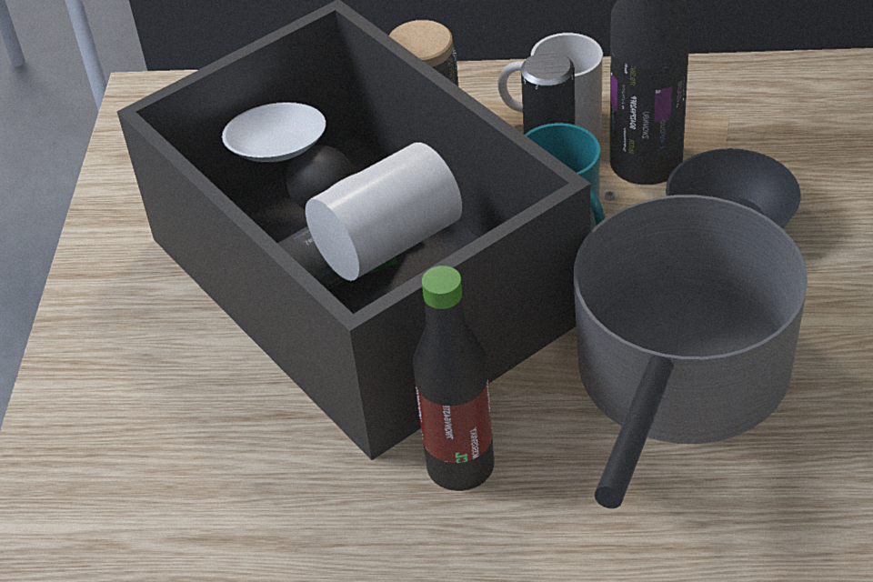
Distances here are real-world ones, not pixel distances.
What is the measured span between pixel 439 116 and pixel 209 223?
0.25 metres

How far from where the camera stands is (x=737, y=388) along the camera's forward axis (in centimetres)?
129.3

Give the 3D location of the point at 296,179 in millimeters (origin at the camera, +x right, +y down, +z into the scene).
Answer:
(-135, -107, 1473)

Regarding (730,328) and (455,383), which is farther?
(730,328)

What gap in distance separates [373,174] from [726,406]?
36.3cm

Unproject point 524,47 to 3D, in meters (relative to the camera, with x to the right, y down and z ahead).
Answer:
(0.110, -0.305, 1.923)

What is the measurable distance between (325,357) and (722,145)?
1.763ft

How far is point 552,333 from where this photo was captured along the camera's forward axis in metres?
1.43

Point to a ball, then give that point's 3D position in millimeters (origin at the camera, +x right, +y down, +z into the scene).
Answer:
[316,173], at (-115, -113, 1465)

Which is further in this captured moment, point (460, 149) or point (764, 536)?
point (460, 149)

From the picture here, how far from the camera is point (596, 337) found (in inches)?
51.49

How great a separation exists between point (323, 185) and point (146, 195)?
18.4cm

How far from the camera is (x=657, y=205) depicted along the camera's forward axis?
55.02 inches

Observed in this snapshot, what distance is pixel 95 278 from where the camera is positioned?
1.54 meters

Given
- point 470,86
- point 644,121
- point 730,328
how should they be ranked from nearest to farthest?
point 730,328 < point 644,121 < point 470,86

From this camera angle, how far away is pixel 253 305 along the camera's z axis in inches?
55.47

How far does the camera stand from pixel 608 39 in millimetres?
1908

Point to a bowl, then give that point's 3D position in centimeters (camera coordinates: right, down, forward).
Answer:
(274, 132), at (-16.1, -15.7, 152.0)

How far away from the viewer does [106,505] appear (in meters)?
1.34
